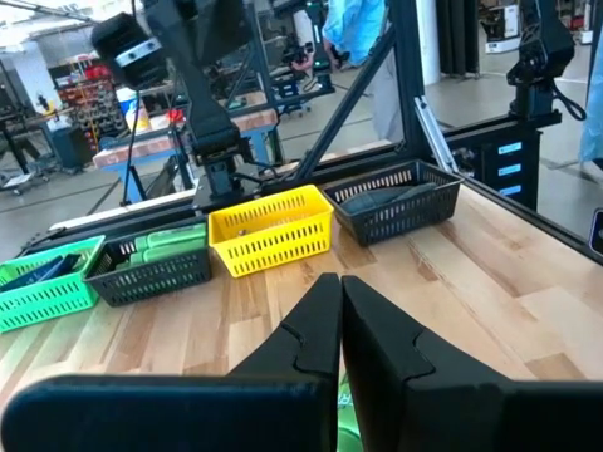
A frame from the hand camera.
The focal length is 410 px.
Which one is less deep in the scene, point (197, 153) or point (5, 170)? Point (197, 153).
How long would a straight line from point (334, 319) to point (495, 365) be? 279 mm.
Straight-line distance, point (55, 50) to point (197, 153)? 4639 mm.
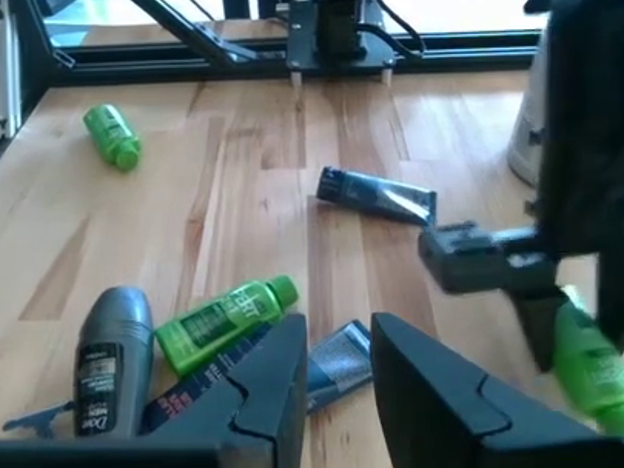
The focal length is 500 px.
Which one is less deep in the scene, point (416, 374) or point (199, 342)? Point (416, 374).
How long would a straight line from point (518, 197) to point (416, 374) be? 402 mm.
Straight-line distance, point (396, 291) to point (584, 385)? 135 mm.
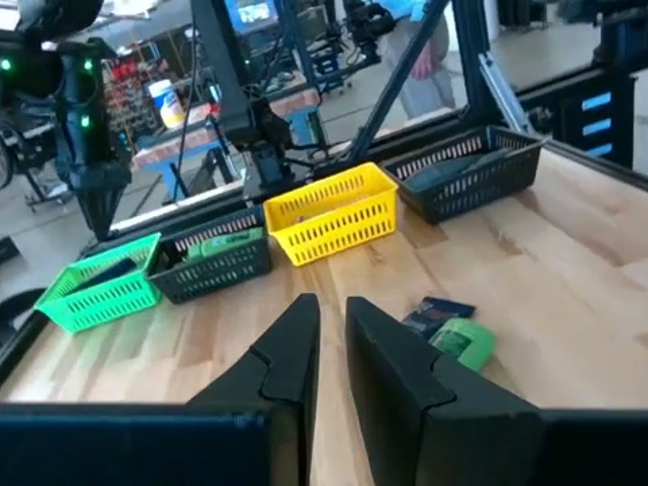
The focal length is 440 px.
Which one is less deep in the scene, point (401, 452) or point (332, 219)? Point (401, 452).
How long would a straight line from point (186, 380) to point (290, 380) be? 373 mm.
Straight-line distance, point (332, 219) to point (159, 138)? 1561 mm.
